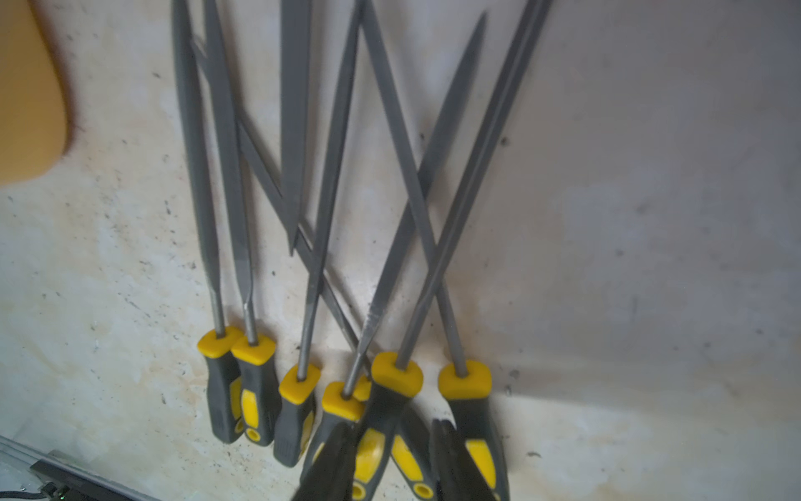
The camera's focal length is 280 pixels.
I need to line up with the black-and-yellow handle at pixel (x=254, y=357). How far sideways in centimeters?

6.1cm to the left.

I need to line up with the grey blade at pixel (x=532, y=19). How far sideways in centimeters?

2.8cm to the right.

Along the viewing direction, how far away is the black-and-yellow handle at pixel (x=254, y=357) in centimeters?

About 11.9cm.

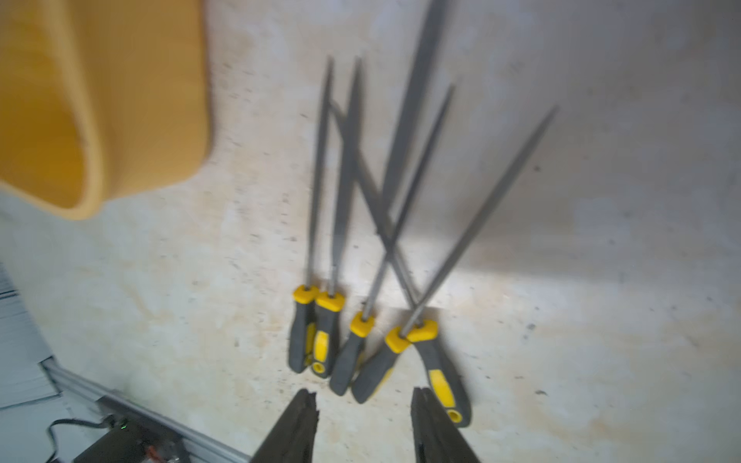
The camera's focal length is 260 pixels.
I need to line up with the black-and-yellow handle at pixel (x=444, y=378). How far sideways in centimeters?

4.1cm to the right.

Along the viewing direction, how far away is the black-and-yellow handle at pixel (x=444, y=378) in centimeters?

About 14.0cm.

